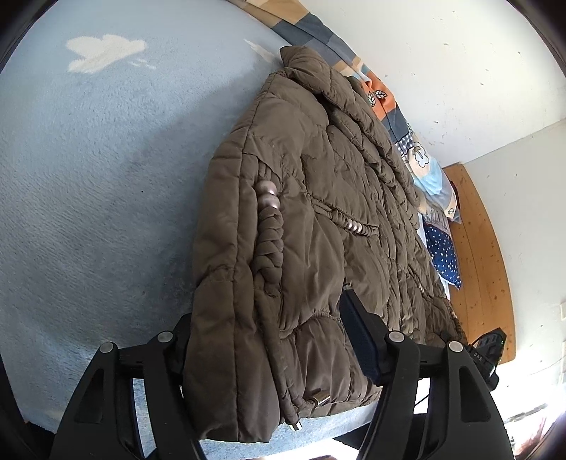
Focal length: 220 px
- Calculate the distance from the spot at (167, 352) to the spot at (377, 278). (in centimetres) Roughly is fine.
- The spot at (167, 352) and the spot at (377, 278) sit about 18cm from each other.
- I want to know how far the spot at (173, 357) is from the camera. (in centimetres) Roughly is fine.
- As far as I can tell, the spot at (173, 357) is 7cm from the camera.
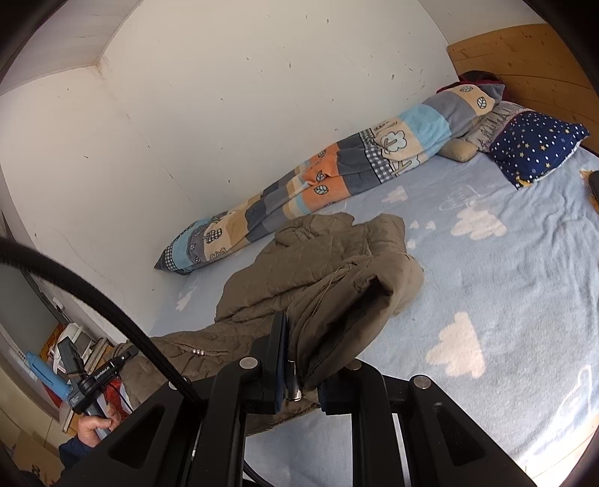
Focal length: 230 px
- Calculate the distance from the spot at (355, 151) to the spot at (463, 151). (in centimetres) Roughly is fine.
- The spot at (355, 151) and the spot at (463, 151) sit about 39cm from each other.
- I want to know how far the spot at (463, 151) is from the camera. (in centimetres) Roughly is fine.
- As far as I can tell, the spot at (463, 151) is 53cm from the camera.
